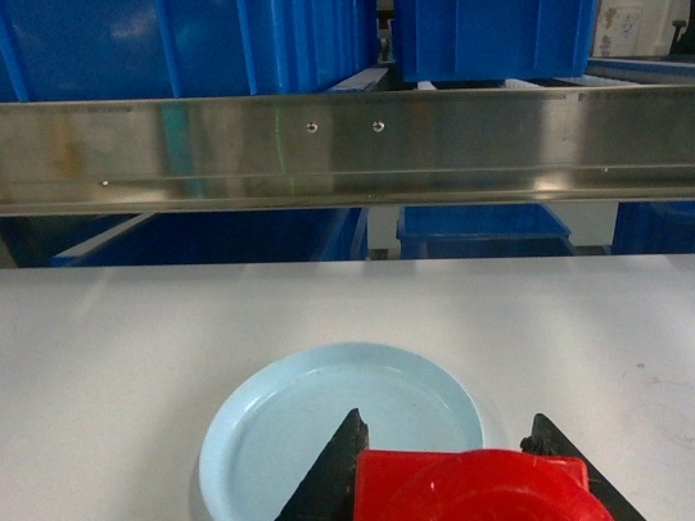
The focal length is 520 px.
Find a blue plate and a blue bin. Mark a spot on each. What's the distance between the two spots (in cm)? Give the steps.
Blue plate: pixel (276, 422), depth ~ 37.0 cm
Blue bin: pixel (454, 36), depth ~ 85.2 cm
Offset in the image plane ~ 56.9 cm
Depth offset = 85.2 - 37.0 = 48.2 cm
Straight-line distance = sqrt(offset in the image plane**2 + depth offset**2) = sqrt(56.9**2 + 48.2**2) = 74.6 cm
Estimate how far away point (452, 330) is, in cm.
45.8
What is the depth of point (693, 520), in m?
0.311
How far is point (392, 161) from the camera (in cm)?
45.5
